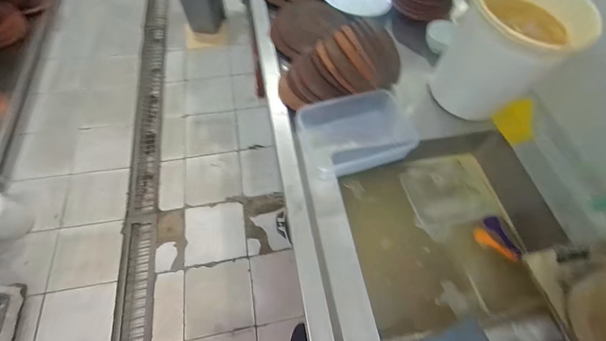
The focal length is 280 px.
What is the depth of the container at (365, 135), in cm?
66.1
